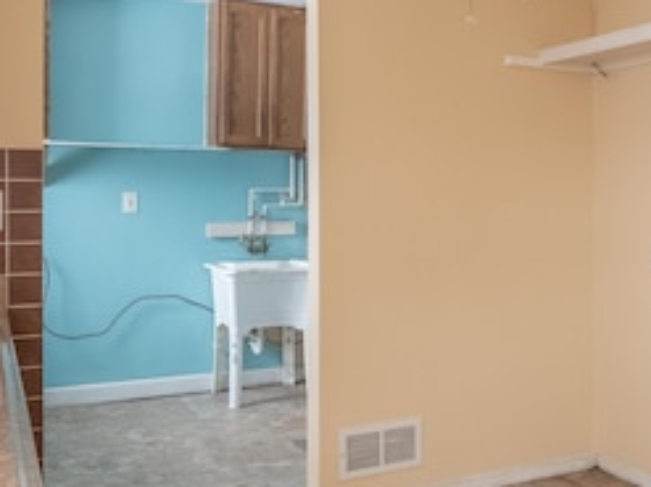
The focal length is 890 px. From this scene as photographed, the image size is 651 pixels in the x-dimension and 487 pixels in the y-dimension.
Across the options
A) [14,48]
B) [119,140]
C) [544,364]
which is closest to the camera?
[14,48]

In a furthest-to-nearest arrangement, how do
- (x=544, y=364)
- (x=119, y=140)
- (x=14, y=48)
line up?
(x=119, y=140) > (x=544, y=364) > (x=14, y=48)

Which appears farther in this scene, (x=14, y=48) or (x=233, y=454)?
(x=233, y=454)

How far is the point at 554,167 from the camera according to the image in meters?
3.81

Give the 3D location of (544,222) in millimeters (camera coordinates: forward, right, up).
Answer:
(3799, 961, 93)

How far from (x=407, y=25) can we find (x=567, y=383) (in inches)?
67.4

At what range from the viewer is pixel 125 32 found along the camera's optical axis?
562 cm

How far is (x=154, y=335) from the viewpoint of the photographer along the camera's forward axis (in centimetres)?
575

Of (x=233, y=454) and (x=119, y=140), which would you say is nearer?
(x=233, y=454)

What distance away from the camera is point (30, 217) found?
3.19 m

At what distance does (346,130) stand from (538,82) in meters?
0.91

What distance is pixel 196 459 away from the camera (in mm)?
4392

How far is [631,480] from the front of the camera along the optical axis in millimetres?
3652

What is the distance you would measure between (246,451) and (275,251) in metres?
1.83

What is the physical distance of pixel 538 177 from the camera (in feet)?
12.4

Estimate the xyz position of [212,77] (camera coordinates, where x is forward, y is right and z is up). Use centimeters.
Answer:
(541, -62, 97)

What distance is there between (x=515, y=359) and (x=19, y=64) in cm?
217

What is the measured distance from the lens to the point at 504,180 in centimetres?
372

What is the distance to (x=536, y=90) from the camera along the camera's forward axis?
148 inches

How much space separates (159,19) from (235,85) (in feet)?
2.22

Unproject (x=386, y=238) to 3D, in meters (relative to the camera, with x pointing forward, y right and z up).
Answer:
(3.55, 0.25, 0.02)

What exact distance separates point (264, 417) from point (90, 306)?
127cm

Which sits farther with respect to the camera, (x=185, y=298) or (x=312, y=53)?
(x=185, y=298)
